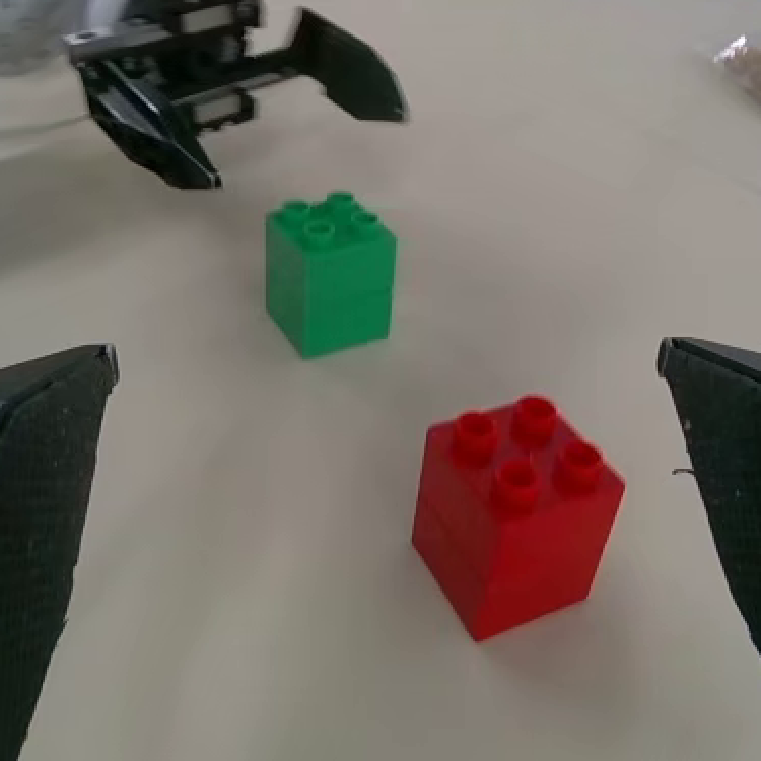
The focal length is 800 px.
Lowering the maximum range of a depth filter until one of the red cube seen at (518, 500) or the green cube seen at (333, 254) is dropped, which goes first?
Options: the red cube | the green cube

the green cube

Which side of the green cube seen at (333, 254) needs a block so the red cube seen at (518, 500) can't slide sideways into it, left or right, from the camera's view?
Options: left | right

right

